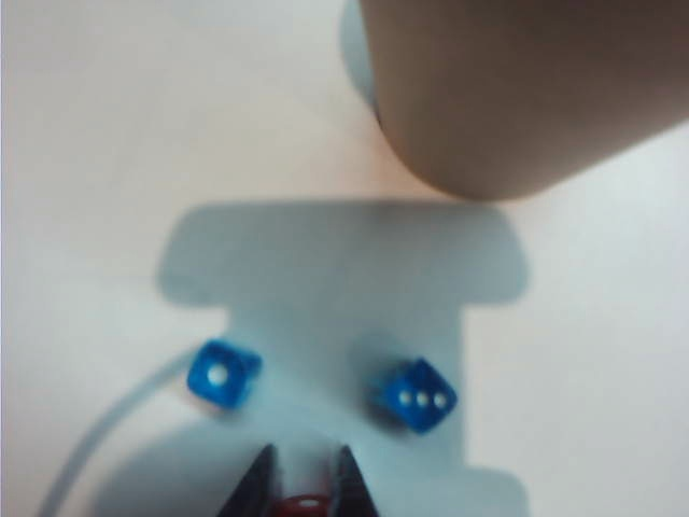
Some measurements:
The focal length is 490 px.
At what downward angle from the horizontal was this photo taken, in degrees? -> 81
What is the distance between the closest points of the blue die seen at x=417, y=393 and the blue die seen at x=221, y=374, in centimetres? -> 2.6
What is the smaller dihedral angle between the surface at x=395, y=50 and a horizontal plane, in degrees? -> 83
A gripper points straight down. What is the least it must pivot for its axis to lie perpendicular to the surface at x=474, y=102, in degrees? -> 83
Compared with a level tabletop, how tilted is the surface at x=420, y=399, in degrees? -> 6
